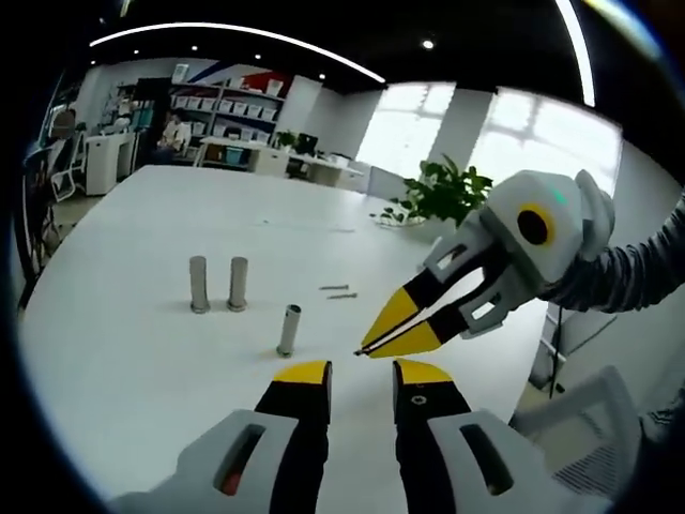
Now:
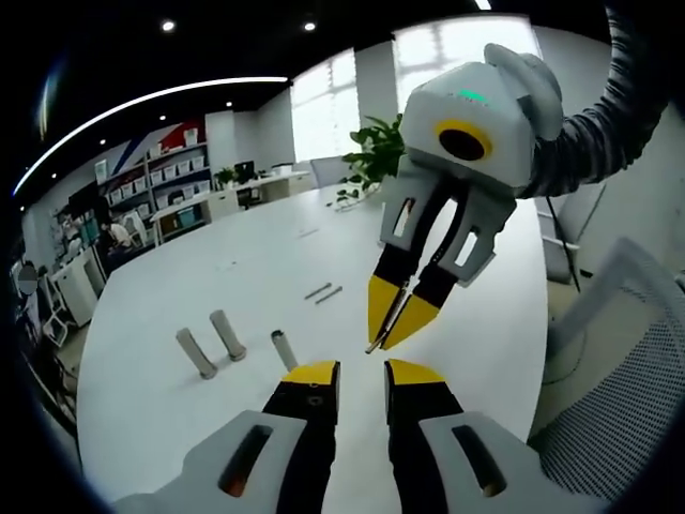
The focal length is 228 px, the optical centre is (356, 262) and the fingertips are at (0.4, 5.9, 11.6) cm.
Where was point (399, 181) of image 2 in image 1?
[461, 228]
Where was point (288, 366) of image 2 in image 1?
[283, 344]
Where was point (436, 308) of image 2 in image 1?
[438, 343]
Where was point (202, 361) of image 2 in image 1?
[201, 295]
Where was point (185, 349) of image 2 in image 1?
[192, 276]
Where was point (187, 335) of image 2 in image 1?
[202, 265]
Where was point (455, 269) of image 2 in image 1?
[469, 319]
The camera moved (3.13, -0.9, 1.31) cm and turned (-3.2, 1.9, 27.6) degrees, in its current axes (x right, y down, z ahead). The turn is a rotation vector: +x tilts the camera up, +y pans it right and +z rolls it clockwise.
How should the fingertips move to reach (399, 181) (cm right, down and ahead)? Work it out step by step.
Same point in image 1: (461, 228)
Lens distortion: too large to triangulate
Estimated depth ~ 14.2 cm
Right of the camera ~ 2.8 cm
Down from the camera ~ -5.3 cm
Offset = (right, down, depth) - fingertips = (2.8, -5.3, 14.2) - (0.4, 5.9, 11.6) = (2.4, -11.2, 2.6) cm
If I closed now, would that point be between the fingertips? no
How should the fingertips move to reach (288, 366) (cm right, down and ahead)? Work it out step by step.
Same point in image 1: (283, 344)
Lens distortion: too large to triangulate
Estimated depth ~ 20.0 cm
Right of the camera ~ -6.7 cm
Down from the camera ~ 10.3 cm
Offset = (right, down, depth) - fingertips = (-6.7, 10.3, 20.0) - (0.4, 5.9, 11.6) = (-7.1, 4.4, 8.4) cm
If I closed now, would that point be between the fingertips? no
